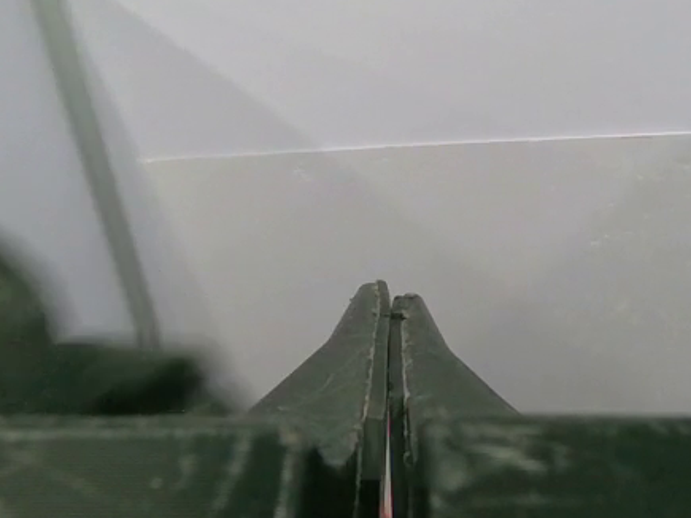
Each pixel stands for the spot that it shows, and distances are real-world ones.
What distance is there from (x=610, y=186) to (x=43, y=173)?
32.05 inches

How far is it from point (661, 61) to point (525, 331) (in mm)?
362

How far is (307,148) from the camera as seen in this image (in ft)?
3.003

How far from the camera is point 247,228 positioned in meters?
1.020

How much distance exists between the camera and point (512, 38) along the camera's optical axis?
0.725 m

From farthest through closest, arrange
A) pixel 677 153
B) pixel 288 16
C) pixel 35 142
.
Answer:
pixel 35 142 > pixel 288 16 > pixel 677 153

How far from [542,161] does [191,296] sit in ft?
2.047

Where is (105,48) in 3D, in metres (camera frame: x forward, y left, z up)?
(1.027, 0.351, 0.311)

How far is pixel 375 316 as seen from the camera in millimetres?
120

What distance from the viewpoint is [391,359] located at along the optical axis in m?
0.101

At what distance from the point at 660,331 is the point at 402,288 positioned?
1.074ft

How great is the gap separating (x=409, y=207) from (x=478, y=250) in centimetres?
10.4

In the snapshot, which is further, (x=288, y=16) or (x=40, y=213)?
(x=40, y=213)

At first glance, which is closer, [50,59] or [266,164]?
[266,164]

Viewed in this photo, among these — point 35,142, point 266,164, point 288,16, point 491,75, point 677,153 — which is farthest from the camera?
point 35,142

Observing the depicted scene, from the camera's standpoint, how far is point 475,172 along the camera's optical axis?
80.7cm

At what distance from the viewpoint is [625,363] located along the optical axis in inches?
31.53

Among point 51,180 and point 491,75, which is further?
point 51,180

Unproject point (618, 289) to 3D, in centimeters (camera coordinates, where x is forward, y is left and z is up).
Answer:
(77.2, -31.7, -3.6)

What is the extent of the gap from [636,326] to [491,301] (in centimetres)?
17.6

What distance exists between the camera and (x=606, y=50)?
680 millimetres

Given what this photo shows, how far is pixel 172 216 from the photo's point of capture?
109.0 centimetres

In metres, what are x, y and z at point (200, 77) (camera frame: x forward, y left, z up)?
(0.960, 0.198, 0.253)
